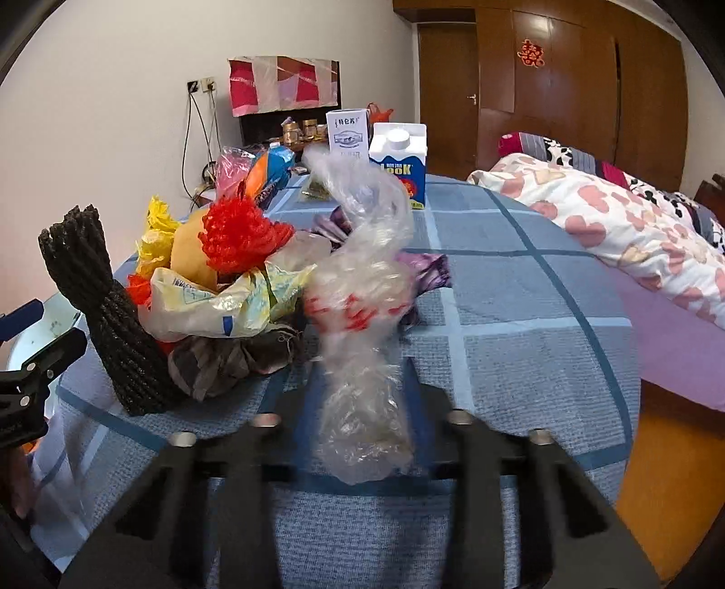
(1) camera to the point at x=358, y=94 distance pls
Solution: 218.7cm
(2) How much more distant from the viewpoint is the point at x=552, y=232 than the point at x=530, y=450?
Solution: 21.2cm
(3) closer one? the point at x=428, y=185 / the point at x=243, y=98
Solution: the point at x=428, y=185
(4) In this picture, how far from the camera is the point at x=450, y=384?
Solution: 14.4cm
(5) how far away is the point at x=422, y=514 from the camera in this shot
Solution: 8.5cm
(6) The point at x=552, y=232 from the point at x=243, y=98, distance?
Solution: 152.6cm
